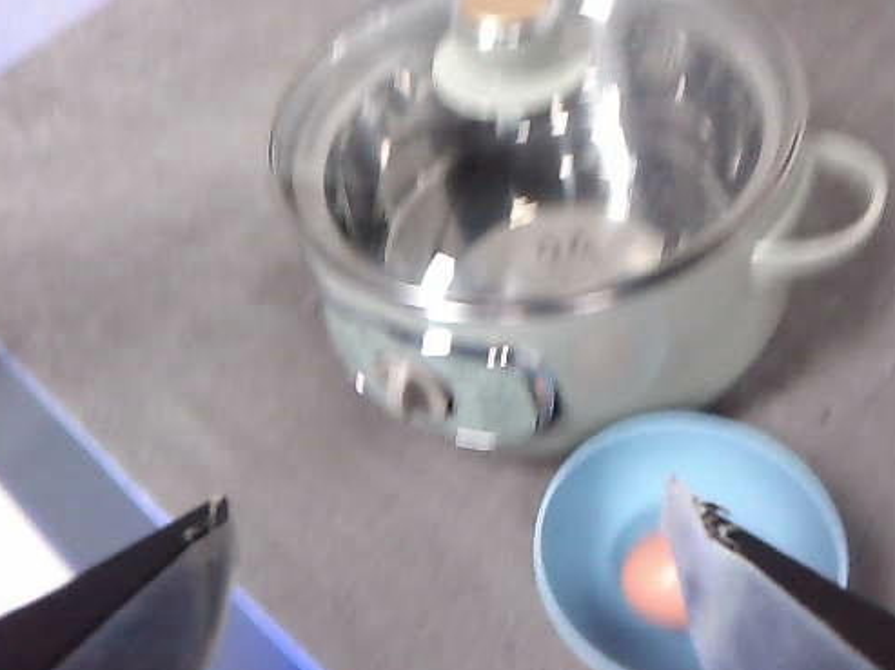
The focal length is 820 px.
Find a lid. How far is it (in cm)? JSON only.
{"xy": [650, 144], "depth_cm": 44.2}
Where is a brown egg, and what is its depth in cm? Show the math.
Pixel: (650, 585)
Endpoints: (640, 541), (659, 624)
Size in the image = sqrt((659 - 640)^2 + (624 - 541)^2) = 85 px
Actual size ≈ 3.5 cm
Depth = focal length * actual size / size in the image = 820 * 3.5 / 85 = 33.8 cm
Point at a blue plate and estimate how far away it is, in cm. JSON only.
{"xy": [601, 500], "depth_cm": 38.2}
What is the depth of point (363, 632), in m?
0.396
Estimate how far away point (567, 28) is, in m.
0.343
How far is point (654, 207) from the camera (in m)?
0.461
